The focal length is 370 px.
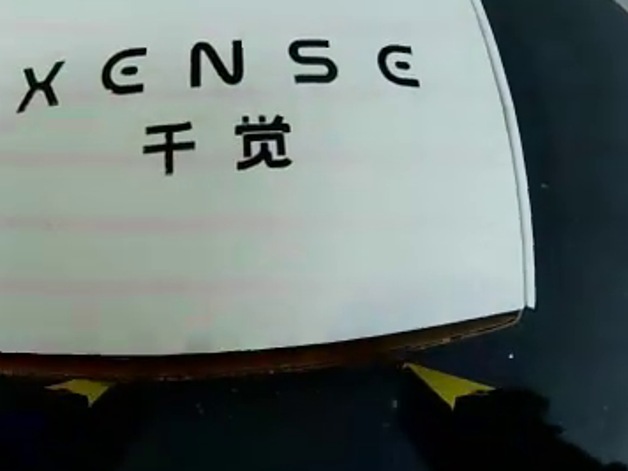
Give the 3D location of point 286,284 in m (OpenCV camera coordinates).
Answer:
(-0.006, 0.012, 0.087)

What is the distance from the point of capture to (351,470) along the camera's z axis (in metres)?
0.131

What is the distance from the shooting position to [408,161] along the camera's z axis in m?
0.096

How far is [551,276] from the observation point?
159 mm

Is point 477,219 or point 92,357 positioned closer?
point 92,357

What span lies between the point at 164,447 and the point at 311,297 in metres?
0.090

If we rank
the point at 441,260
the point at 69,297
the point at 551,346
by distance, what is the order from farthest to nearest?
the point at 551,346 > the point at 441,260 > the point at 69,297

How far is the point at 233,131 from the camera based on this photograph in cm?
8.6

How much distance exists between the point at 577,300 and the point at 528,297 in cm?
9.7

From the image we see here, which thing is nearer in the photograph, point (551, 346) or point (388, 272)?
point (388, 272)

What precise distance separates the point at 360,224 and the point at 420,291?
2.4cm

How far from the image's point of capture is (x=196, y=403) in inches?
4.75

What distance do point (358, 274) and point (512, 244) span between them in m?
0.052

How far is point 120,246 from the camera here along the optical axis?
7.9 cm

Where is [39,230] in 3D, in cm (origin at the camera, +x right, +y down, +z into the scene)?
(-6.7, -0.1, 7.4)

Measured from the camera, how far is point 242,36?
0.290 feet

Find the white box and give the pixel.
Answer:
(237, 159)

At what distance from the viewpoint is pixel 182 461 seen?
11.7 cm
